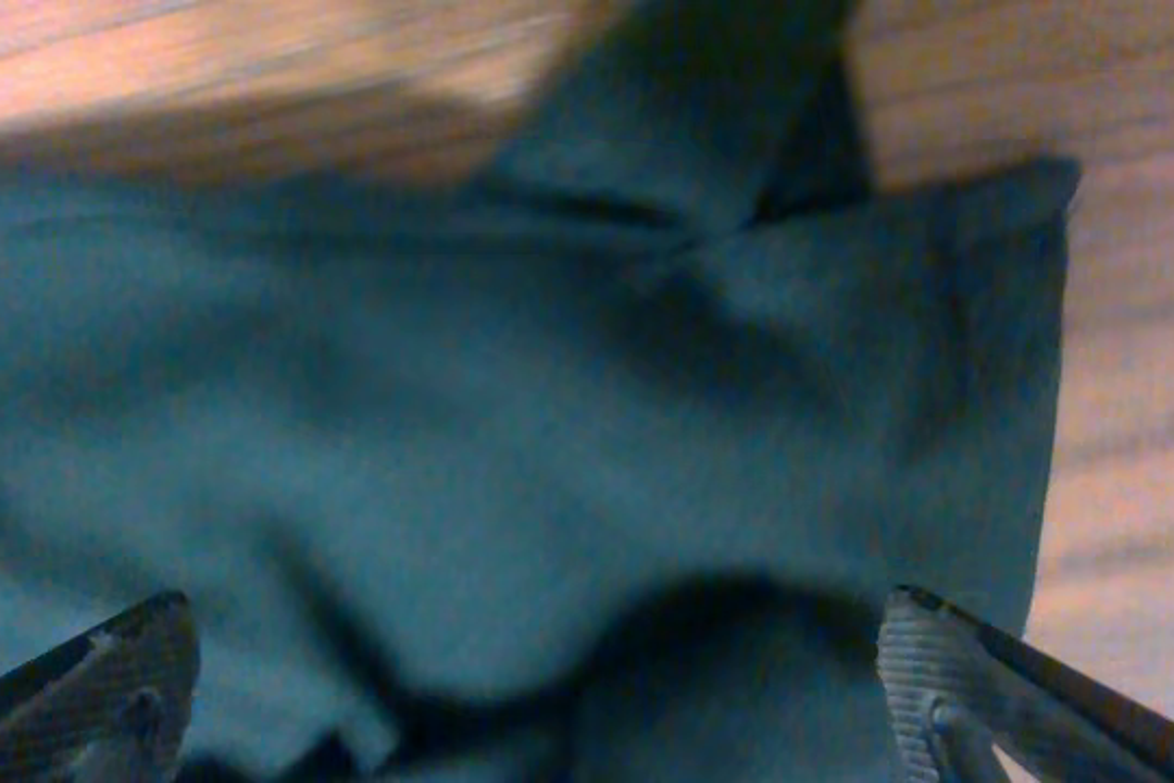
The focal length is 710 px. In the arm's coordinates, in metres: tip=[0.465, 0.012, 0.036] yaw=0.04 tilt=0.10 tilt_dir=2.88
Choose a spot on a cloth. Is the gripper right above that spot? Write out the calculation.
Cloth: pixel (535, 433)
Spot straight below the gripper: (552, 498)
Offset right in the image ≈ -0.003 m
Offset up in the image ≈ 0.013 m
Image right, in the arm's axes = (cos(yaw), sin(yaw)) = (cos(0.04), sin(0.04)) = (0.999, 0.040)
Image up, in the arm's axes = (-sin(yaw), cos(yaw)) = (-0.040, 0.999)
Move = offset right * image right + offset up * image up = -0.003 * (0.999, 0.040) + 0.013 * (-0.040, 0.999) = (-0.004, 0.013) m
New position = tip + move = (0.465, 0.012) + (-0.004, 0.013) = (0.461, 0.025) m
Distance to move = sqrt((-0.004)^2 + 0.013^2) = 0.014 m
Lined up (within 0.02 m)? 0.014 < 0.02, so yes
